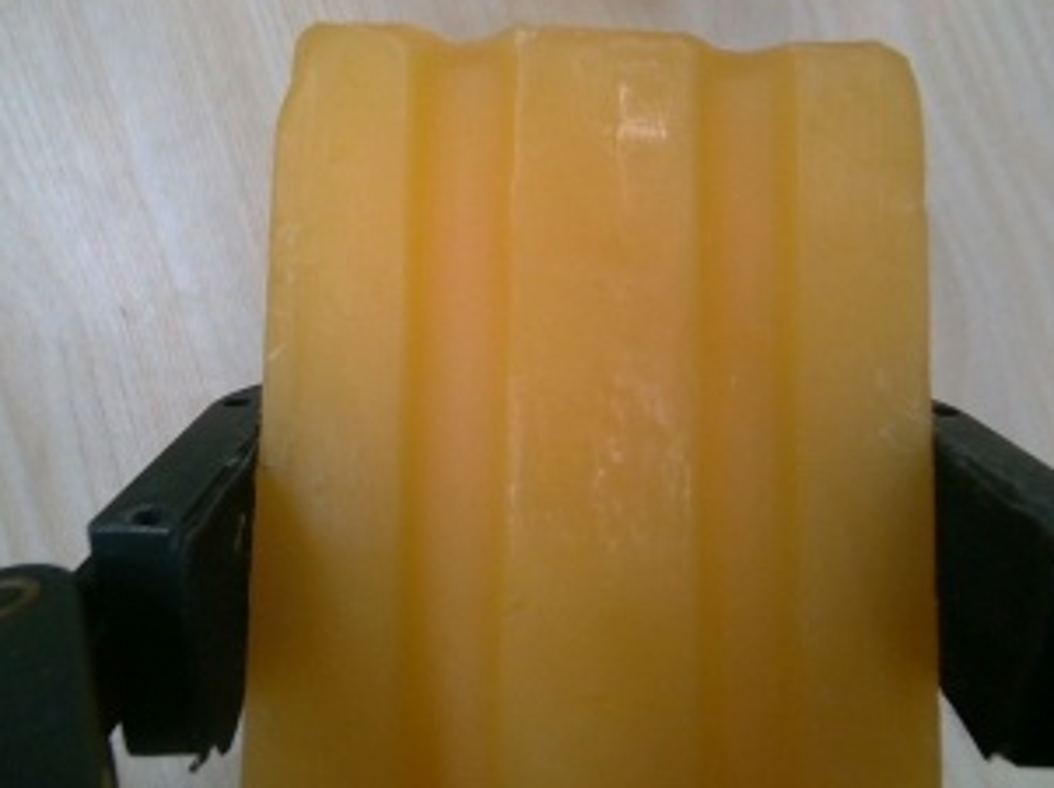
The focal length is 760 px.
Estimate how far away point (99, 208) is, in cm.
16.1
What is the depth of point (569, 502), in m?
0.07
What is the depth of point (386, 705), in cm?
7.4
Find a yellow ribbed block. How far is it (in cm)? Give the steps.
Position in the image: (597, 534)
Edge pixels: (267, 408), (929, 408)
Size in pixels = 929 - 267 = 662 px
True size ≈ 6.7 cm
Distance = focal length × true size / size in pixels = 760 × 6.7 / 662 = 7.7 cm
